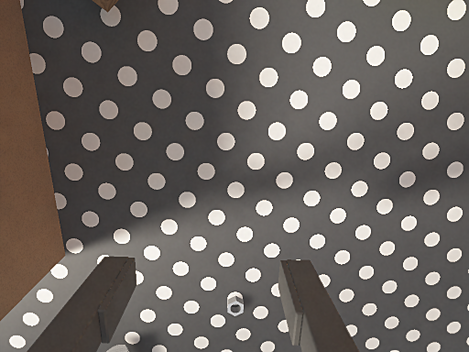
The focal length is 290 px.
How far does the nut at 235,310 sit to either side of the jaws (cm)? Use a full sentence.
Measured left/right from the fingertips, the nut at 235,310 sits 1.2 cm to the right.
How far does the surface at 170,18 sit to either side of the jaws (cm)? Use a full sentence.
Measured left/right from the fingertips, the surface at 170,18 sits 1.9 cm to the left.
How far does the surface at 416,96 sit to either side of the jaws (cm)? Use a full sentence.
Measured left/right from the fingertips, the surface at 416,96 sits 10.8 cm to the right.
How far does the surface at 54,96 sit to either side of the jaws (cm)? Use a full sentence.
Measured left/right from the fingertips, the surface at 54,96 sits 7.9 cm to the left.
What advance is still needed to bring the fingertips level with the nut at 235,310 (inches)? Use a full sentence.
Measured along the approach axis, the fingertips are short of the nut at 235,310 by 1.9 in.
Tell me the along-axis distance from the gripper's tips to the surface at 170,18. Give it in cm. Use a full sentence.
Only counting the approach direction, the surface at 170,18 is forward of the fingertip plane by 5.5 cm.
